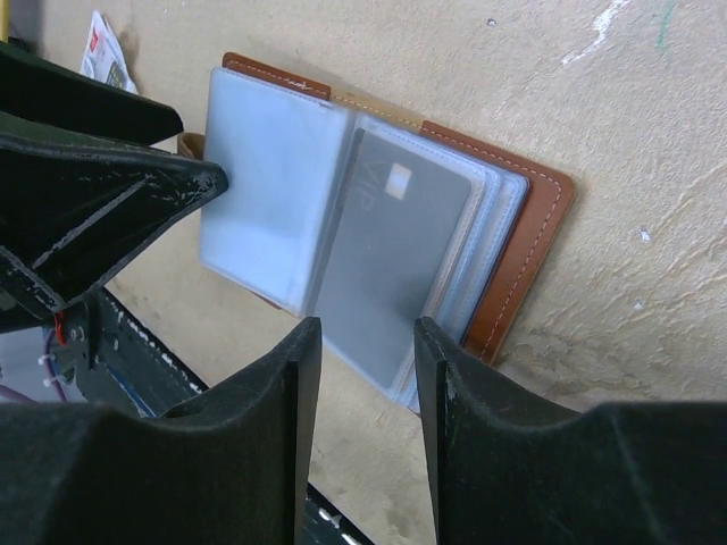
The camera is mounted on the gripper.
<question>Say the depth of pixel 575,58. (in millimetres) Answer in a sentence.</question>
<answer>The distance from the camera to pixel 575,58 is 125 millimetres.</answer>
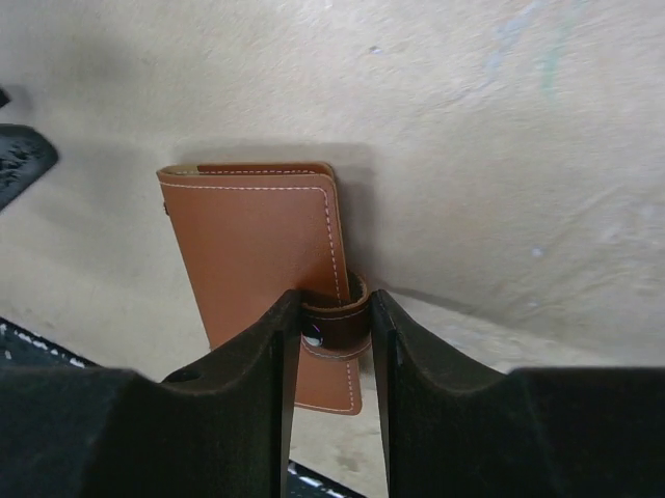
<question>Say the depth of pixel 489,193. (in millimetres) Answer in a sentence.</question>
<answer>The distance from the camera to pixel 489,193 is 127 millimetres.</answer>
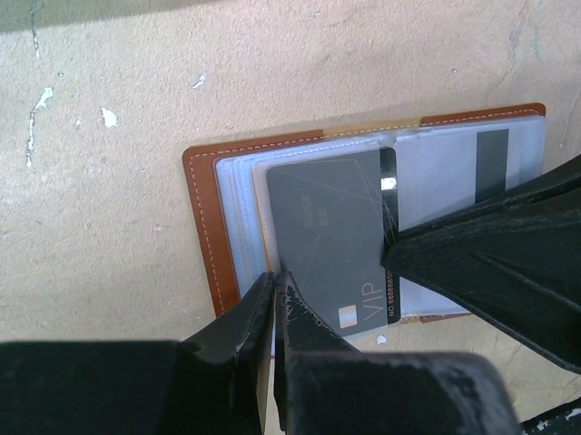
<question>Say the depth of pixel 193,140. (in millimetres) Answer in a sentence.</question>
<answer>The distance from the camera to pixel 193,140 is 143 millimetres.</answer>
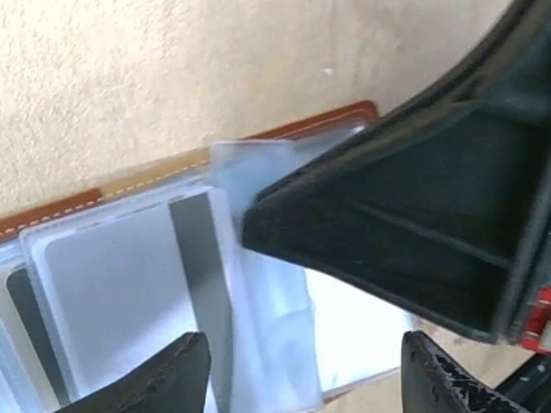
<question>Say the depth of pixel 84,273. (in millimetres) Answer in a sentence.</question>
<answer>The distance from the camera to pixel 84,273 is 176 millimetres.</answer>
